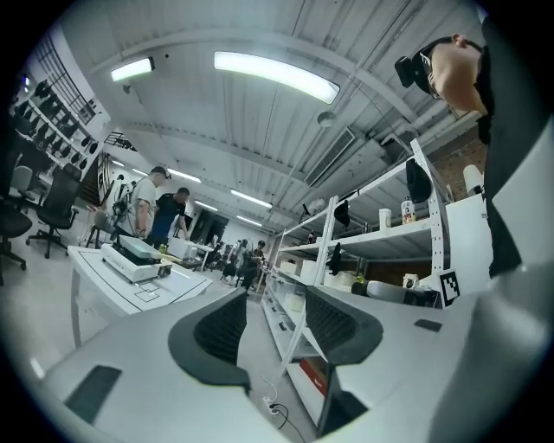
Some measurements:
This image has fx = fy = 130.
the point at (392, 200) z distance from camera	94 cm
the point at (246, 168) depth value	298 cm
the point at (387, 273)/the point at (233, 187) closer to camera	the point at (387, 273)
